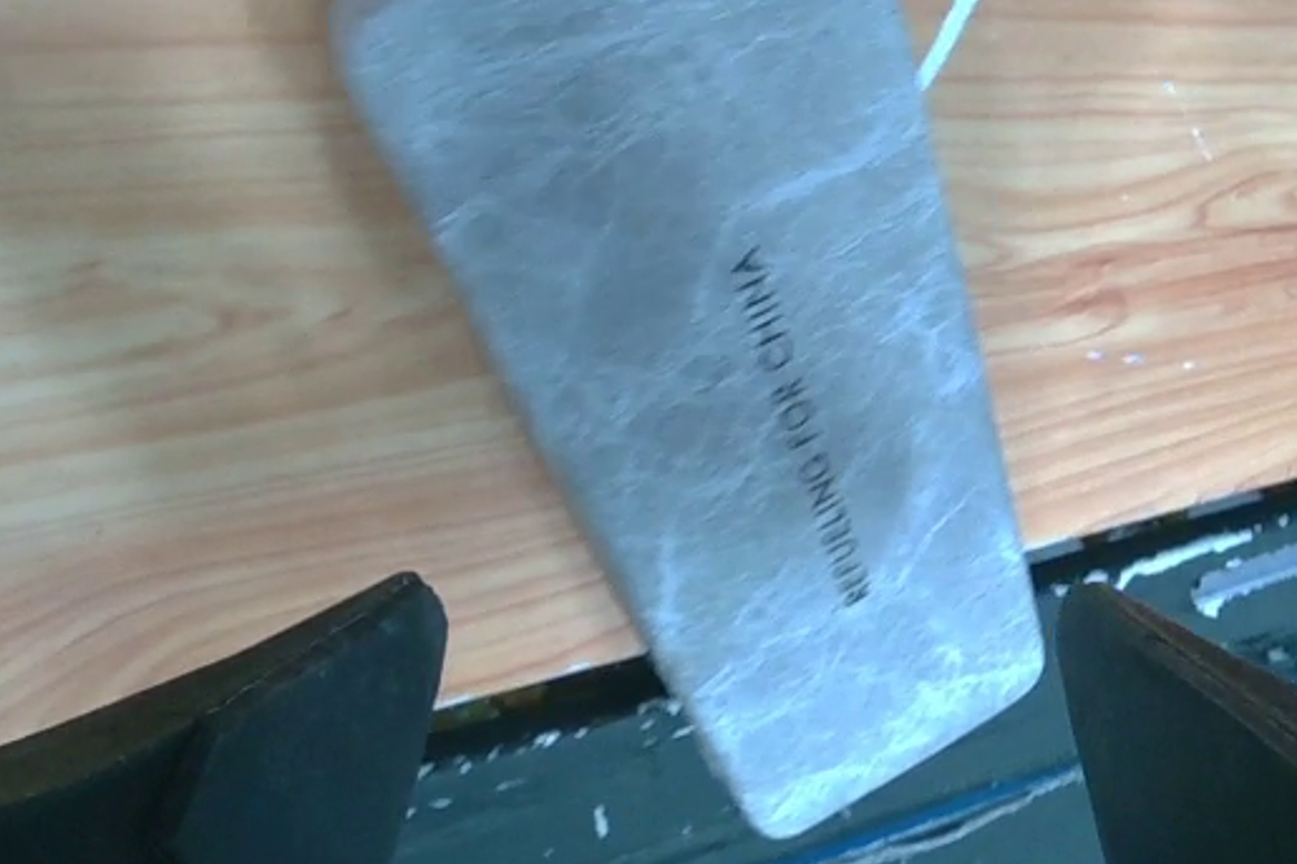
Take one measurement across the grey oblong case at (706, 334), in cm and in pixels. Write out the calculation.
Real size ≈ 6.5 cm
Opposite edges: (530, 429), (945, 206)
Apparent size = √((945 - 530)² + (429 - 206)²) = 471 px
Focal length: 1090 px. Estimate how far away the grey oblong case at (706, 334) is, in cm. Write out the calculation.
Distance = focal length · real size / apparent size = 1090 · 6.5 / 471 = 15.0 cm
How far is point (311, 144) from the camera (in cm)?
14.7
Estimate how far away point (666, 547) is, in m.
0.16
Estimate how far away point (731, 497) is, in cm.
16.1
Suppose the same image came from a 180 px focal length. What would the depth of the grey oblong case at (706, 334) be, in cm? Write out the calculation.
Distance = focal length · real size / apparent size = 180 · 6.5 / 471 = 2.5 cm
